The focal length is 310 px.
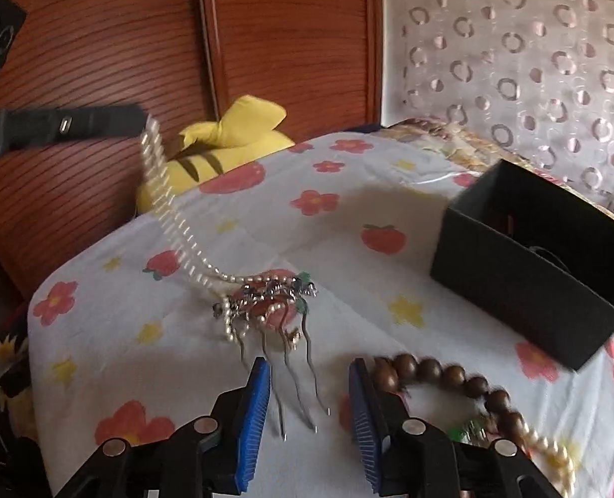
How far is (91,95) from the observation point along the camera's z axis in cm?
52.3

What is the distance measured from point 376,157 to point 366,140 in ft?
0.225

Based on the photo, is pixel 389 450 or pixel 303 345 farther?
pixel 303 345

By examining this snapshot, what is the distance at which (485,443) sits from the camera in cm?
10.5

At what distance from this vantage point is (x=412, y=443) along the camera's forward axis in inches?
2.55

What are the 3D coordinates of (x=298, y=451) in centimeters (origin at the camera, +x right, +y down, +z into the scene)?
(-0.4, 9.1, 11.8)

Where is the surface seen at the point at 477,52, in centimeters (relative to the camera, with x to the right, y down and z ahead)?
(103.6, -127.5, 142.0)

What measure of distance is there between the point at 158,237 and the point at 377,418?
248 millimetres

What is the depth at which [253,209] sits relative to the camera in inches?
11.04

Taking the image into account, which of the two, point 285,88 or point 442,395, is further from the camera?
point 285,88

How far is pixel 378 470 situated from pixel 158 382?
13.6 centimetres

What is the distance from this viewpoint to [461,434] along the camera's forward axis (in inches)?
4.42

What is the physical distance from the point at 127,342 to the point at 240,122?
0.544 meters

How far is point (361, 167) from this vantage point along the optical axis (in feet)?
1.115

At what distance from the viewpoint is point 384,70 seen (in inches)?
77.31

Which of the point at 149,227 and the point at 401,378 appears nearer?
the point at 401,378

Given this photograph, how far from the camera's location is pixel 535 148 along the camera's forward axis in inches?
57.80

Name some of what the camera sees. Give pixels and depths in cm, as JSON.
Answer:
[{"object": "bedspread", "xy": [361, 274], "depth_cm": 20.5}, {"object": "hairpin", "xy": [278, 314], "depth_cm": 18.4}]
